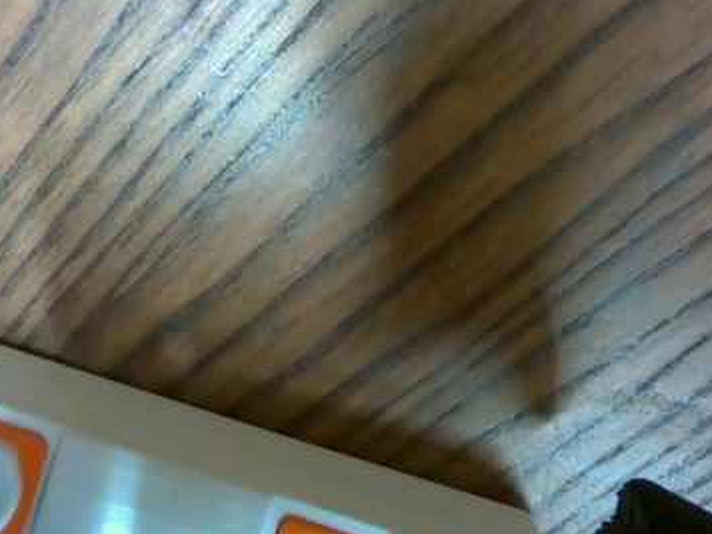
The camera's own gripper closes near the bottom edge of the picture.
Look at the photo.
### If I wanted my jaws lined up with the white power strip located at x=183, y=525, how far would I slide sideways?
It's 1.8 centimeters left.

